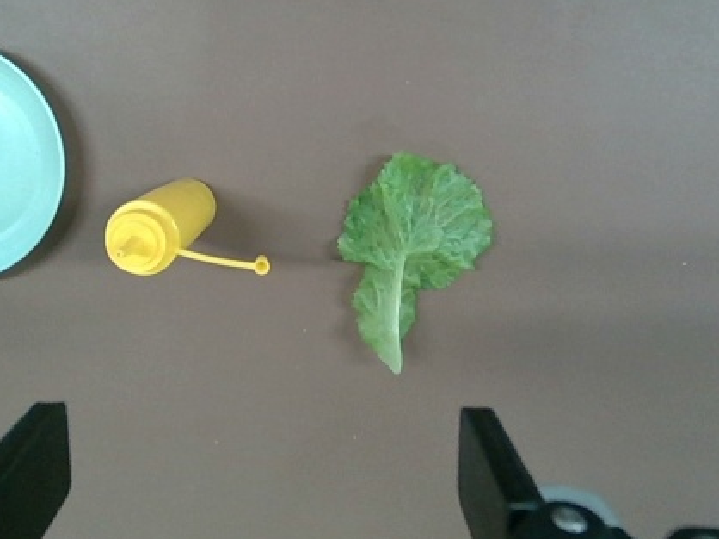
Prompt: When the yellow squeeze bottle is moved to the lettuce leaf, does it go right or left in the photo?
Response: right

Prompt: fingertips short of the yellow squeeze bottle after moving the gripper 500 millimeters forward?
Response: no

